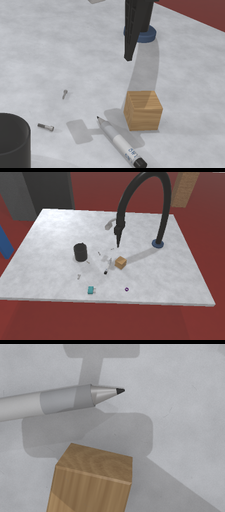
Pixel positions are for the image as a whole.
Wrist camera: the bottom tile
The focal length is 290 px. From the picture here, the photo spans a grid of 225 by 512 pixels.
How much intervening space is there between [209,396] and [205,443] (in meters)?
0.04

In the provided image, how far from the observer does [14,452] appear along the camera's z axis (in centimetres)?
26.4

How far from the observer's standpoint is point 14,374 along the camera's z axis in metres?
0.25

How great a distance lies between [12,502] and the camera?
27.7 centimetres

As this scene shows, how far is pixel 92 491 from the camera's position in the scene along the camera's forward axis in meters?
0.21

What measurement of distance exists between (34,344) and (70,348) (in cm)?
3.0

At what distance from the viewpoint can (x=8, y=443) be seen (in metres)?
0.26

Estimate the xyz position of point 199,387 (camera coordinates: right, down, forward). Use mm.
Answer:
(72, -34, 238)

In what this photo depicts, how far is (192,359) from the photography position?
9.16 inches

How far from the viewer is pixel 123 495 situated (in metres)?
0.21

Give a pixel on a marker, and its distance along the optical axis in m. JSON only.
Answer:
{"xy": [30, 405], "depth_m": 0.233}

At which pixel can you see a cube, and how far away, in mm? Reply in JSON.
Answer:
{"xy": [86, 490], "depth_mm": 208}

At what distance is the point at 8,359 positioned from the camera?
24.4cm

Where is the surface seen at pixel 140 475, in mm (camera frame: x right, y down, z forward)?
(25, 42, 261)
